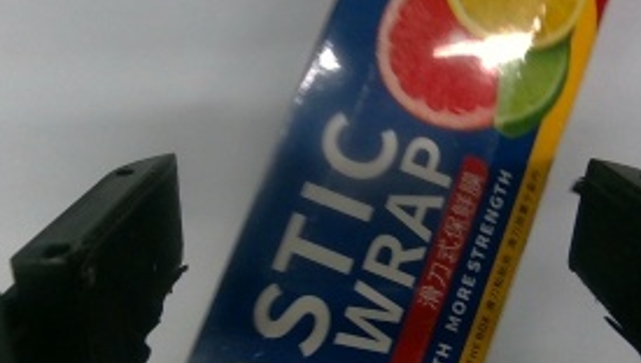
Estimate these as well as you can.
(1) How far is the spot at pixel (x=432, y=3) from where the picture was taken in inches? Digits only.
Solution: 3.9
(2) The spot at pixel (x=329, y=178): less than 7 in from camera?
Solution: Yes
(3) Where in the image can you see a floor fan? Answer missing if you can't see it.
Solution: missing
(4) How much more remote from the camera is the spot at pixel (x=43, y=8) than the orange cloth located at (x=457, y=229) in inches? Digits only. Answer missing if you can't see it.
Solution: missing
